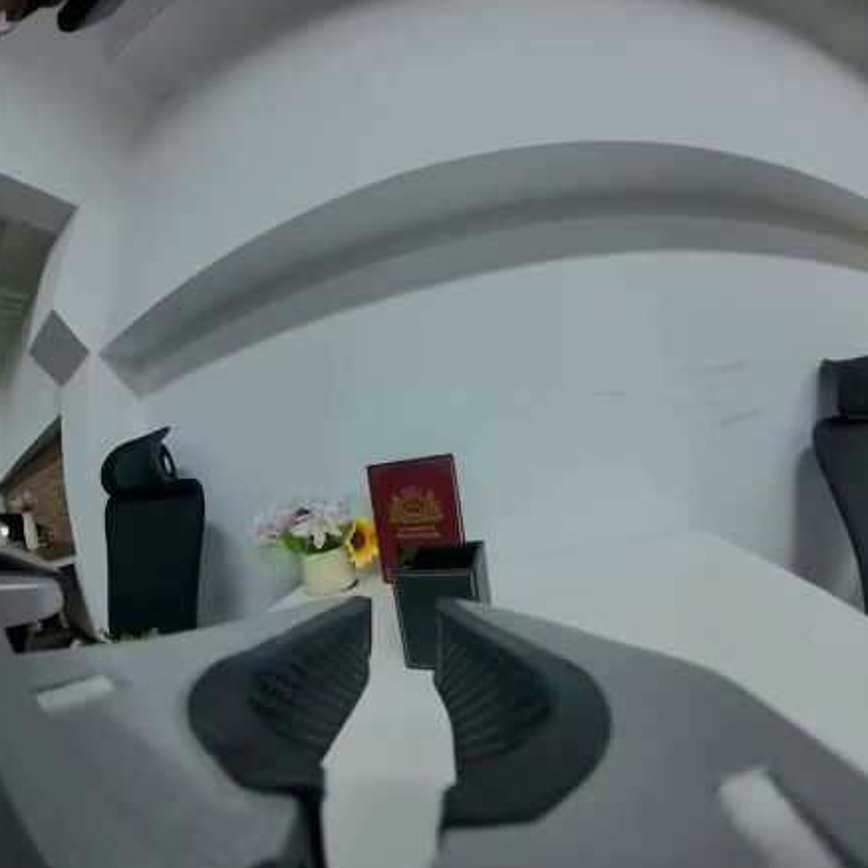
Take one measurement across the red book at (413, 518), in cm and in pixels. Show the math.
Physical span ≈ 15.1 cm
Edge pixels: (376, 524), (459, 512)
Apparent span = √((459 − 376)² + (524 − 512)²) = 84 px
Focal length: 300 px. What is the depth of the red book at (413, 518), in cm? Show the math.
Depth = focal length × physical span ÷ apparent span = 300 × 15.1 ÷ 84 = 53.9 cm
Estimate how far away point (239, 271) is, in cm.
59.3
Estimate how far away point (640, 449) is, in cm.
48.8
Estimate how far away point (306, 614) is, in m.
0.085
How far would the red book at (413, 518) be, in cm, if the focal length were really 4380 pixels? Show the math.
Depth = focal length × physical span ÷ apparent span = 4380 × 15.1 ÷ 84 = 787.4 cm
